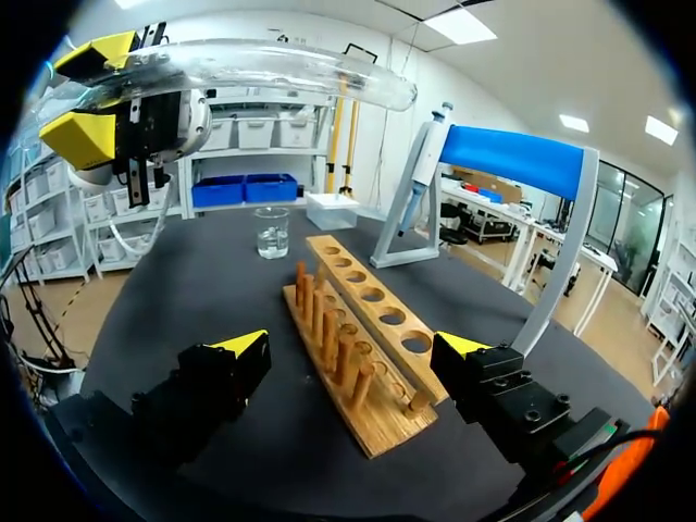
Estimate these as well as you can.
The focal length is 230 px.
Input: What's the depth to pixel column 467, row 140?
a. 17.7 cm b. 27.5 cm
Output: b. 27.5 cm
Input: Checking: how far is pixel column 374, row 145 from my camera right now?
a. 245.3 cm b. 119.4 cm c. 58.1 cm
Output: a. 245.3 cm
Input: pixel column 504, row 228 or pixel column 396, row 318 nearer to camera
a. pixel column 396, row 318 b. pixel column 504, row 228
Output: a. pixel column 396, row 318
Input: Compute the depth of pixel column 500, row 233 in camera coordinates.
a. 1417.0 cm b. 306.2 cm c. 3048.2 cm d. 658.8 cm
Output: b. 306.2 cm
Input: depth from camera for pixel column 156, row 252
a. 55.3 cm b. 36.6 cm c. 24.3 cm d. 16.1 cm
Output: b. 36.6 cm
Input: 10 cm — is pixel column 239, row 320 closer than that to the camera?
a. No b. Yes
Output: a. No
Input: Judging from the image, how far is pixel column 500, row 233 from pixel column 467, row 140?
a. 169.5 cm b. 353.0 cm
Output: b. 353.0 cm
